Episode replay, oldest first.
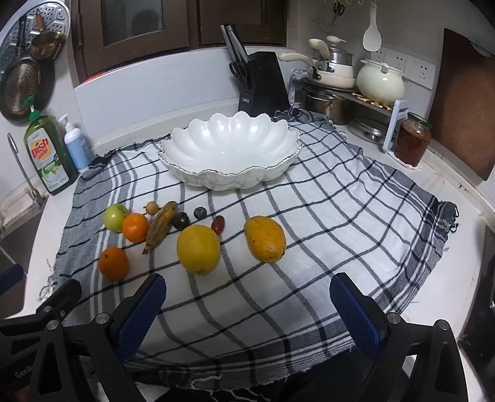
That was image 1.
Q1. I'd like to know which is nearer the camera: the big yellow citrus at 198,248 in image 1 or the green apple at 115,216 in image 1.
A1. The big yellow citrus.

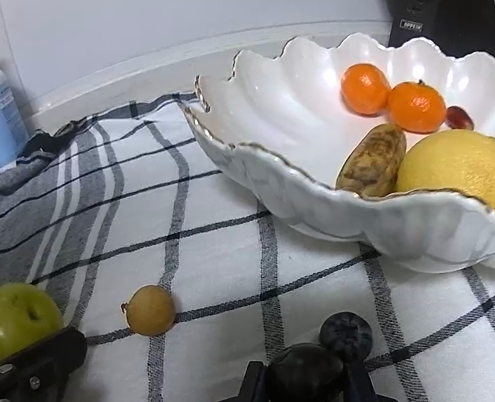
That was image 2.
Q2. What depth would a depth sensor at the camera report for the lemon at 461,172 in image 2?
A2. 0.127 m.

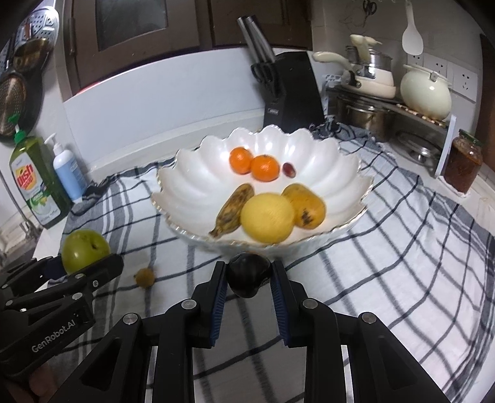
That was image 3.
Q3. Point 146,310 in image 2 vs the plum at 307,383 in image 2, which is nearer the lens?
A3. The plum at 307,383 in image 2.

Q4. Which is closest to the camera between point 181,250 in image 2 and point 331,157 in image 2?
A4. Point 181,250 in image 2.

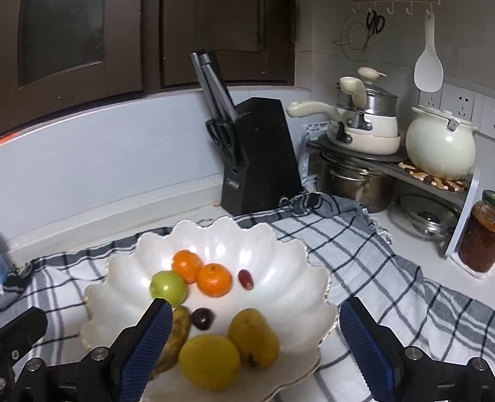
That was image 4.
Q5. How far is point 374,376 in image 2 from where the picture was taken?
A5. 0.114 m.

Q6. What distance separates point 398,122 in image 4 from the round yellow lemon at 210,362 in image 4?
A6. 0.665 m.

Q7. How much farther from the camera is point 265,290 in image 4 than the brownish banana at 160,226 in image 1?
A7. 0.053 m.

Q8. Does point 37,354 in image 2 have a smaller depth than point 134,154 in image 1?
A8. Yep.

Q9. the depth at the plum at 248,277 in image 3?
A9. 0.105 m.

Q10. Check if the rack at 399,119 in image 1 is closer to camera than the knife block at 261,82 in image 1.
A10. Yep.

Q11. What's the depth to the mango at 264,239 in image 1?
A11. 0.249 m.

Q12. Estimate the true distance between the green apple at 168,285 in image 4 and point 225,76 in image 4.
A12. 0.484 m.

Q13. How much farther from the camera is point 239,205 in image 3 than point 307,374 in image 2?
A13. 0.144 m.

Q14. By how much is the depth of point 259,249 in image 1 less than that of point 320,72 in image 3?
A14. 0.225 m.

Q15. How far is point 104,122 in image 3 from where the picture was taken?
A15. 0.363 m.

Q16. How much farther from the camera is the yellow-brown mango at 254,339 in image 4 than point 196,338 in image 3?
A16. 0.169 m.

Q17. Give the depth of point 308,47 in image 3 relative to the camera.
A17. 0.525 m.

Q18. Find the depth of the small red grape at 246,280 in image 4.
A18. 0.335 m.

